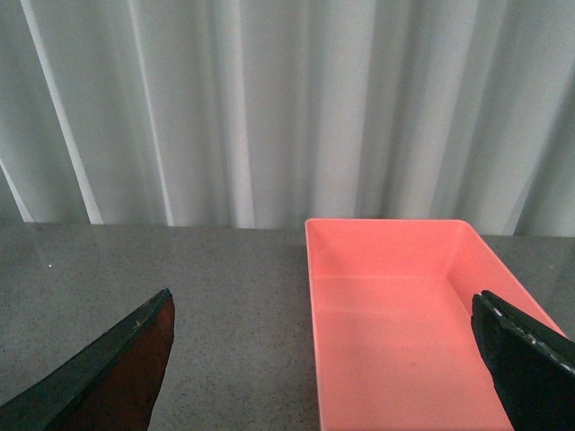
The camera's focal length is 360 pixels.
**Question:** Which way is the bin at (395, 315), left or right of the gripper jaws? Return JSON.
**Answer:** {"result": "right"}

**Question:** would 0.15 m of forward travel leave the gripper short of the bin at (395, 315)
Return JSON.
**Answer:** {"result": true}

**Question:** Along the hand's up/down axis, how far is the bin at (395, 315) from the gripper's pointing line in meters? No need to be exact. Return JSON. Use signs: + is down.
**Answer:** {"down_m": 0.30}

